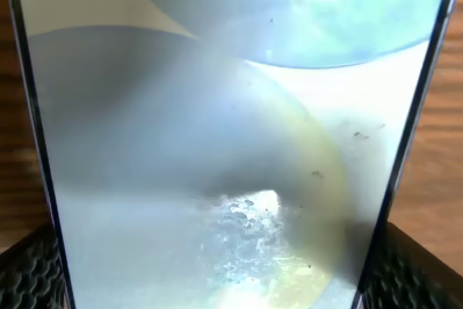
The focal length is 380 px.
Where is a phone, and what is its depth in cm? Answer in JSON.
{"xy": [229, 47], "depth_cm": 6.4}
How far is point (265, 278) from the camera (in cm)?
9.1
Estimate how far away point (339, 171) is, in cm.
7.7
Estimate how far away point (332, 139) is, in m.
0.07
